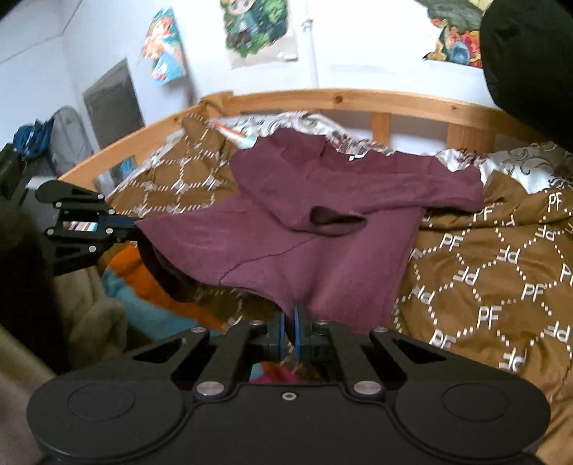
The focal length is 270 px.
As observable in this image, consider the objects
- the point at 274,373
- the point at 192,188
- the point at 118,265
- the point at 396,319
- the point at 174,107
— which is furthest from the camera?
the point at 174,107

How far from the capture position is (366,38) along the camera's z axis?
0.503m

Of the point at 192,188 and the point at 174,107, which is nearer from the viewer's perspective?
the point at 192,188

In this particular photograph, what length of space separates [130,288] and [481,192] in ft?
1.920

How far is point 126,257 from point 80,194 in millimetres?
246

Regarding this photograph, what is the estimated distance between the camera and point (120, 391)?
4.6 centimetres

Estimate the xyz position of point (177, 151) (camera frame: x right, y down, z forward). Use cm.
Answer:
(-27.3, -22.9, 57.4)

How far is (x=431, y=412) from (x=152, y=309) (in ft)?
1.319

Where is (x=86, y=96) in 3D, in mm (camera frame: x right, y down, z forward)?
(-1557, -1141, 1334)

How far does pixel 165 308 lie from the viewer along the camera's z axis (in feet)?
1.198

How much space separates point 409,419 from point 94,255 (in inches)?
9.86

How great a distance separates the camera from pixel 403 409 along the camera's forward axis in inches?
1.79

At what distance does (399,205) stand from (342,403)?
33.0 cm

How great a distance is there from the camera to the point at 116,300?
1.207ft

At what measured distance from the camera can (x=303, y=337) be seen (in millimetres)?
95

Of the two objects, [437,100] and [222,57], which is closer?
[437,100]

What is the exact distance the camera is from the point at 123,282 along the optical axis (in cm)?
40.1

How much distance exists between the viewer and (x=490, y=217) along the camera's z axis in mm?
302

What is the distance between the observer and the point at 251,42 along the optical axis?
0.646m

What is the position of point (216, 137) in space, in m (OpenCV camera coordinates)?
(-0.167, -0.246, 0.555)

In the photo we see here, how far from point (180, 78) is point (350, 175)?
0.882m

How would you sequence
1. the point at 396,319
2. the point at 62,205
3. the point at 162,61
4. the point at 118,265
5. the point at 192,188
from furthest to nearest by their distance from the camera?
the point at 162,61
the point at 192,188
the point at 118,265
the point at 396,319
the point at 62,205

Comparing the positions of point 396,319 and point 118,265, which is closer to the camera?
point 396,319
